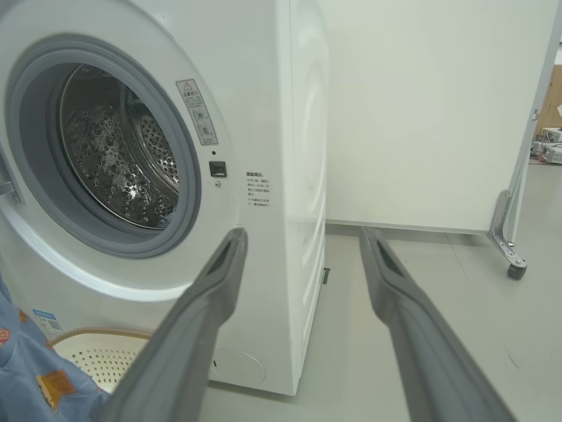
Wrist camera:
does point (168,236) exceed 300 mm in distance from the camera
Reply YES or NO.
YES.
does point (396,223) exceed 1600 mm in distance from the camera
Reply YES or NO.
NO.
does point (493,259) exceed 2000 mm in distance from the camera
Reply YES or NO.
NO.
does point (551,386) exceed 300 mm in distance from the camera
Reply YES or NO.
YES.
